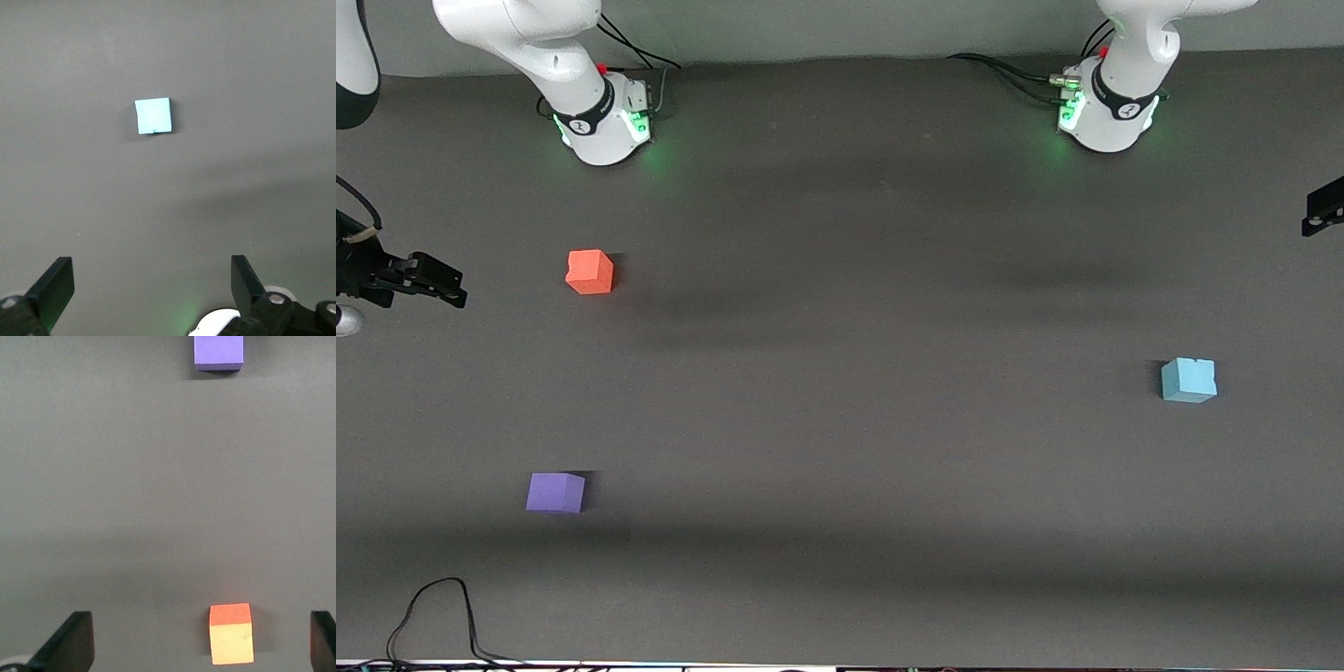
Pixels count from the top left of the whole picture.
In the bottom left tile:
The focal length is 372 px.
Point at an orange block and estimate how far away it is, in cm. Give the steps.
Pixel: (231, 635)
Edge pixels: (229, 604), (232, 663)
Size in the image = √((232 - 229)² + (663 - 604)²) = 59 px
Real size ≈ 8.4 cm
Distance = focal length × real size / size in the image = 372 × 8.4 / 59 = 53.0 cm
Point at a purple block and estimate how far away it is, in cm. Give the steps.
Pixel: (218, 341)
Edge pixels: (193, 341), (243, 341)
Size in the image = 243 - 193 = 50 px
Real size ≈ 6.2 cm
Distance = focal length × real size / size in the image = 372 × 6.2 / 50 = 46.1 cm
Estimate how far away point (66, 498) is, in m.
0.56
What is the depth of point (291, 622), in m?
0.59
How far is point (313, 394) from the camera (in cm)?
52.8
